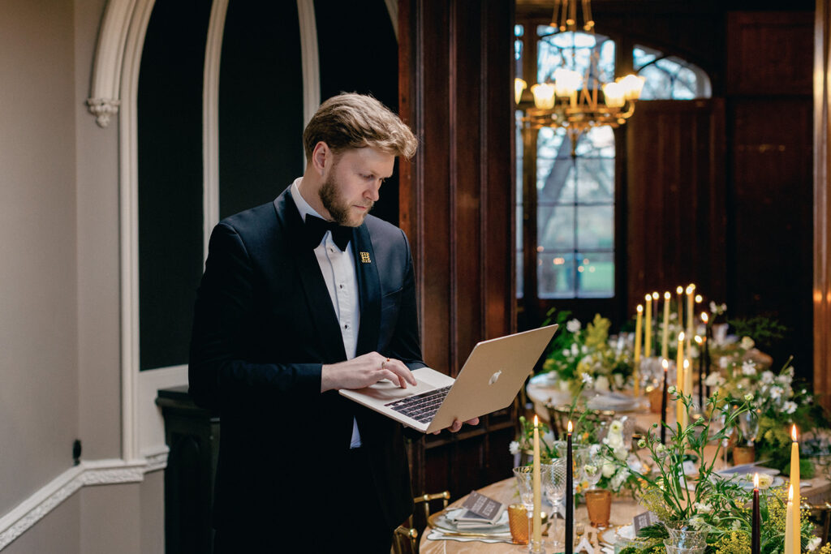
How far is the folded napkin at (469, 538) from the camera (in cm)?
205.7
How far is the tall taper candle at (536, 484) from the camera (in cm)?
161.2
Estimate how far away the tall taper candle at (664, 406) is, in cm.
229.1
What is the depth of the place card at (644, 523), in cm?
189.9
